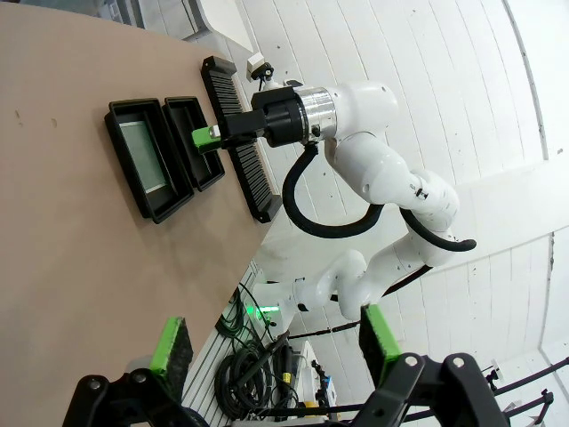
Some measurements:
> Give the depth of the surface at 280,314 relative to the camera.
103 cm.
> If I'm looking through this camera, how far away is the surface at 536,178?
176 cm.
> Which of these is closer to the viewer: the surface at 123,304 or the surface at 453,336?
The surface at 123,304.
> Depth to the surface at 297,195, please.
211 cm.
> the depth at the surface at 483,106?
173 cm.
> Quick one: depth of the surface at 544,167?
173 cm.
